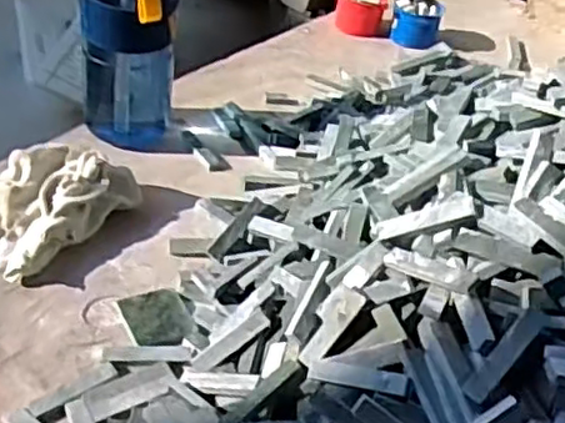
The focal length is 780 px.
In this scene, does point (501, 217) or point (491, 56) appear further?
point (491, 56)

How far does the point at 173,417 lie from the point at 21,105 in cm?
92.7

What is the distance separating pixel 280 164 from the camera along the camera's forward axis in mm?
679

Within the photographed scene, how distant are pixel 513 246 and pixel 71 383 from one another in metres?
0.288

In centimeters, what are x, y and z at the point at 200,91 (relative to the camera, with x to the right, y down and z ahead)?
(-8.4, -12.2, 79.6)

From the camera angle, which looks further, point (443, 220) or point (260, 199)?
point (260, 199)

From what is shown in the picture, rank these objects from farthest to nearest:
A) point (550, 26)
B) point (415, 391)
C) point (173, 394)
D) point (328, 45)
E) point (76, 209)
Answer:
point (550, 26) → point (328, 45) → point (76, 209) → point (173, 394) → point (415, 391)

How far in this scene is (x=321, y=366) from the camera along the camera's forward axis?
1.562 ft

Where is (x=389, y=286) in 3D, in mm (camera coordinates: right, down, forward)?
(65, 46, 482)

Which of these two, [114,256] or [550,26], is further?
[550,26]

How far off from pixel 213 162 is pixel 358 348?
0.905 feet

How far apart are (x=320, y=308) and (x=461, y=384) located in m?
0.104

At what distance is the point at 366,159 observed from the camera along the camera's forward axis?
23.65 inches

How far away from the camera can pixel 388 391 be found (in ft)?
1.482

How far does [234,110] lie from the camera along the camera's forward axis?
0.746 metres

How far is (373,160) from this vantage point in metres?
0.606

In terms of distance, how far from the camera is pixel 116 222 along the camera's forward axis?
620 mm

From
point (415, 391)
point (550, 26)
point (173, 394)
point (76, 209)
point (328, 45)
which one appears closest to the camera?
point (415, 391)

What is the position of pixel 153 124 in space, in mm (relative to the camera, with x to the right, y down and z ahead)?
(-118, -80, 708)

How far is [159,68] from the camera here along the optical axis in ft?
2.248

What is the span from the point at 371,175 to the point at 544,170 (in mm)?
147

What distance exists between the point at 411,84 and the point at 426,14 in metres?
0.132

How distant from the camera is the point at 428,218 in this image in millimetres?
480
